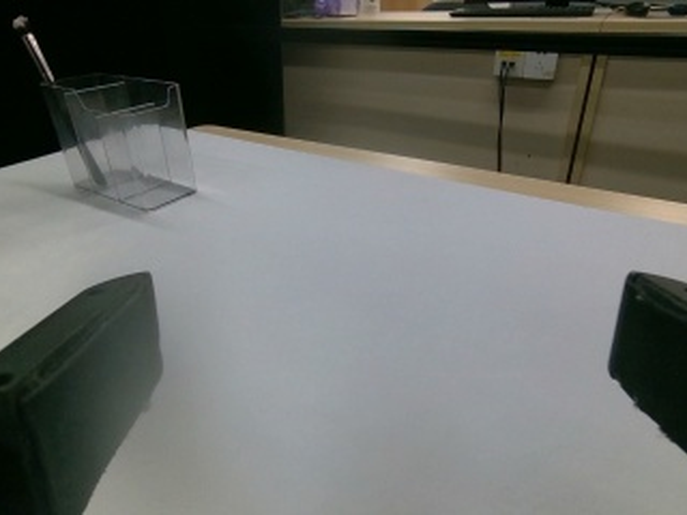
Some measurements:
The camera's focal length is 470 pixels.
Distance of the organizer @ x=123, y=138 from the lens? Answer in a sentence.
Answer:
The organizer @ x=123, y=138 sits 38 cm from the camera.
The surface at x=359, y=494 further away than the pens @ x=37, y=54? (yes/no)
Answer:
no
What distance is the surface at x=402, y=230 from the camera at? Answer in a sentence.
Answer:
The depth of the surface at x=402, y=230 is 37 cm.
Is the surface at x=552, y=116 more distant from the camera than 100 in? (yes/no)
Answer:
no
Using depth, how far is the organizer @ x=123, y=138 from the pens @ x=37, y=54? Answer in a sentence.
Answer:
The pens @ x=37, y=54 lies at a distance from the organizer @ x=123, y=138 of about 14 cm.
